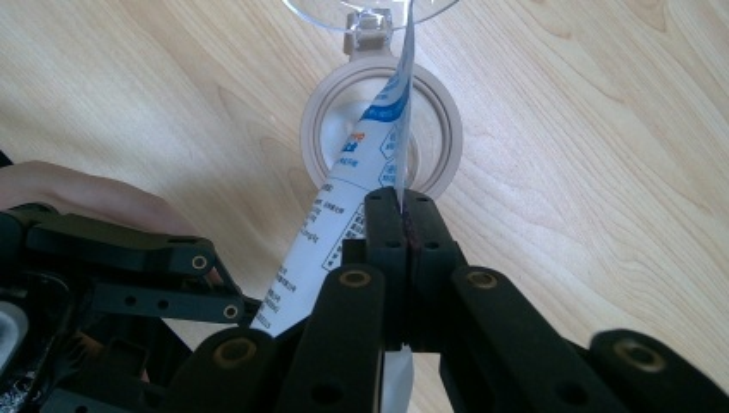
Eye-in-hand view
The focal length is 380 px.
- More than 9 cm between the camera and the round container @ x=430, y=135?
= yes
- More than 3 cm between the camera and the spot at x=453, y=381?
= yes
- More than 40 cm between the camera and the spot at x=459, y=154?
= no
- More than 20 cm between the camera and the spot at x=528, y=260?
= yes
